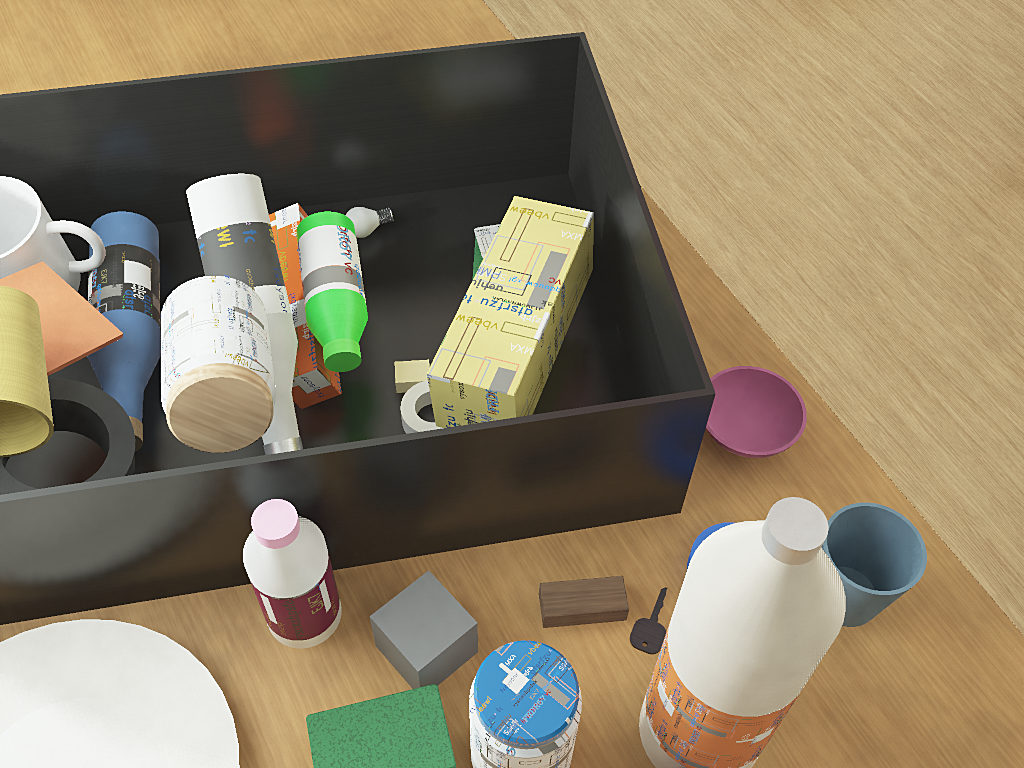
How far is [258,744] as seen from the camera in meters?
0.797

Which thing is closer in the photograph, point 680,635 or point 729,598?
point 729,598

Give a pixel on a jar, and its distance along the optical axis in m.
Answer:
[216, 365], 0.751 m

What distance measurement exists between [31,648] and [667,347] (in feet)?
1.704

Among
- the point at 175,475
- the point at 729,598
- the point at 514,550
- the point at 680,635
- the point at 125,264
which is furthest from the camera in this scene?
the point at 125,264

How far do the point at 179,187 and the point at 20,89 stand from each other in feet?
0.945

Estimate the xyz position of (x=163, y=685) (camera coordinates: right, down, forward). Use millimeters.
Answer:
(-251, 217, 807)

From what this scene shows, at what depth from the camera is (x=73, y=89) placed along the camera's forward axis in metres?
0.942

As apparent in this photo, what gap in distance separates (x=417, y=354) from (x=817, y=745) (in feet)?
1.506

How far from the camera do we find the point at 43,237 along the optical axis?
92.1 cm

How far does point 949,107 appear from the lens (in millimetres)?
2270

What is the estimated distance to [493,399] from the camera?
834mm

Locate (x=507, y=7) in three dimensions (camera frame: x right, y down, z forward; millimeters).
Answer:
(-10, -817, 2430)

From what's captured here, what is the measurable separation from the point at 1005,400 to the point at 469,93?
1.224 meters

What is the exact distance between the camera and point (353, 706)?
0.781 metres

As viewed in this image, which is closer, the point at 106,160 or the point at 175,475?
the point at 175,475

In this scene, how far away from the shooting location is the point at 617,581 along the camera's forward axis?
33.56 inches

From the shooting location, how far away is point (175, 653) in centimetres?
81.1
